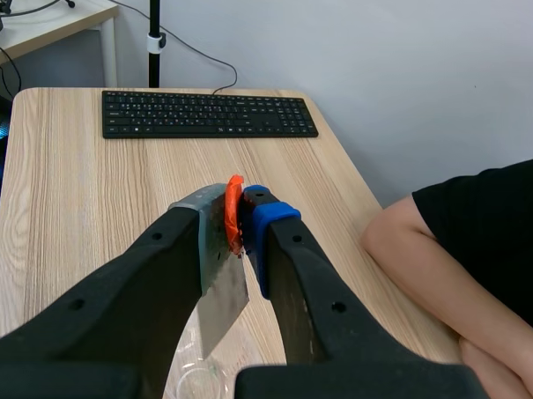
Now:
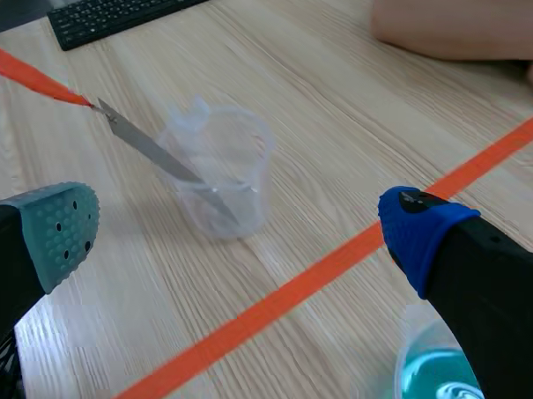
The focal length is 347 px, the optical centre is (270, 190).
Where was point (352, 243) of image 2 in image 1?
out of view
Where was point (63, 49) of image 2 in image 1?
[104, 136]
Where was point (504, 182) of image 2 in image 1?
out of view
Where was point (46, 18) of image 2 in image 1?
[98, 89]
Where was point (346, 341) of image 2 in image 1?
out of view
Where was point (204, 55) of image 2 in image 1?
hidden
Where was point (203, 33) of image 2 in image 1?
[229, 175]
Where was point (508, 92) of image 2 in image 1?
[442, 346]
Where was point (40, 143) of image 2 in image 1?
[51, 237]
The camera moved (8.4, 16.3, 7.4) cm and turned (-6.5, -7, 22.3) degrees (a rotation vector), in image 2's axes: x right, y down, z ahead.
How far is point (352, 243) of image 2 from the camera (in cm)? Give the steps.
Same point in image 1: out of view, so can't triangulate
Depth by eye ≈ 30.3 cm
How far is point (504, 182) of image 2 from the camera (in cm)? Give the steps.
Same point in image 1: out of view, so can't triangulate
Depth by eye ≈ 32.4 cm
